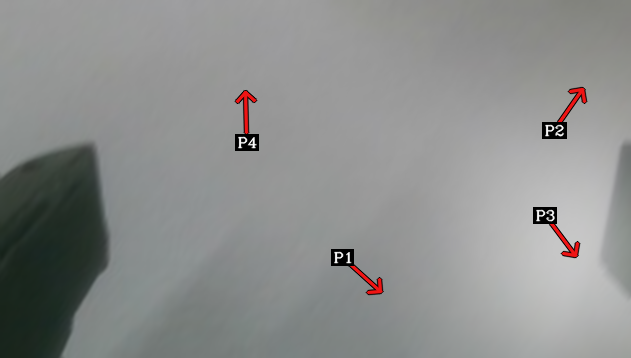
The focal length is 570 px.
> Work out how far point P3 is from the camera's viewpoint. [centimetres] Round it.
About 15 centimeters.
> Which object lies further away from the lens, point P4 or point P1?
Point P4.
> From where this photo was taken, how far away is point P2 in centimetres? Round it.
About 17 centimeters.
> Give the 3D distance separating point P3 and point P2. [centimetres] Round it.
About 6 centimeters.
